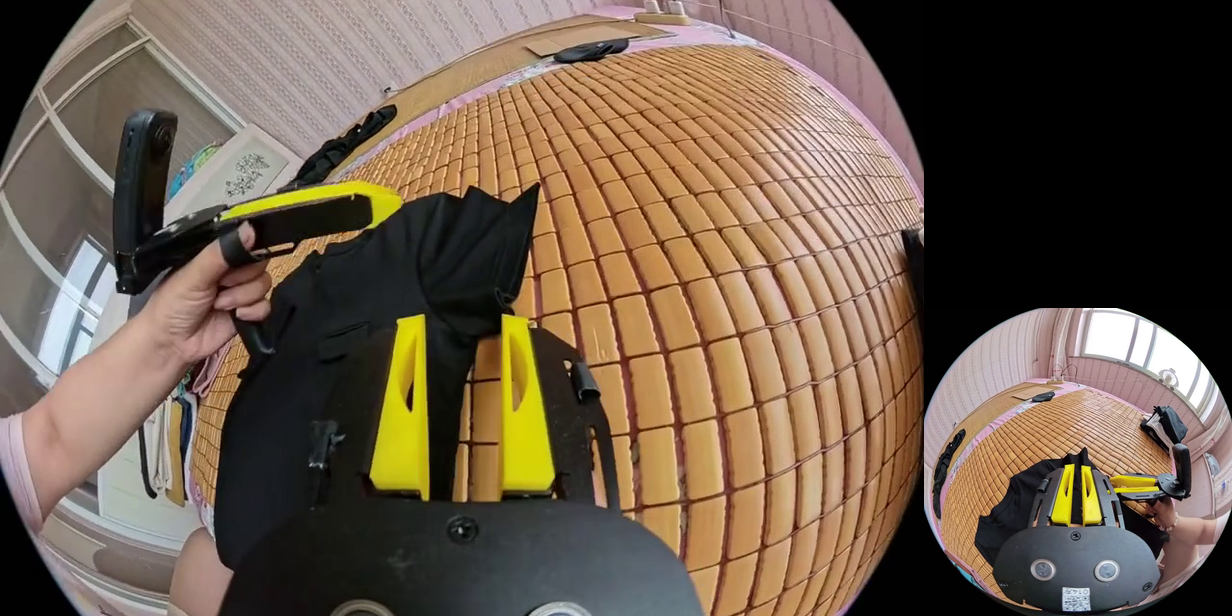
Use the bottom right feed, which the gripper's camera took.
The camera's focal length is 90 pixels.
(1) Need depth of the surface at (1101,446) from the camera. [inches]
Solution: Roughly 13.0 in.
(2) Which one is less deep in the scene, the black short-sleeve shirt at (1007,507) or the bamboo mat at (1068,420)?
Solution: I'd say the black short-sleeve shirt.
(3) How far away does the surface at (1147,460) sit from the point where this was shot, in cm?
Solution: 32.5 cm, roughly.
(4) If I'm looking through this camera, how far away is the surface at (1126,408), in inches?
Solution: It's 22.0 in away.
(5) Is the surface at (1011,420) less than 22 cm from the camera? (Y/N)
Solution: N.
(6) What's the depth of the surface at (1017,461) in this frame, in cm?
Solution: Depth: 26.3 cm.
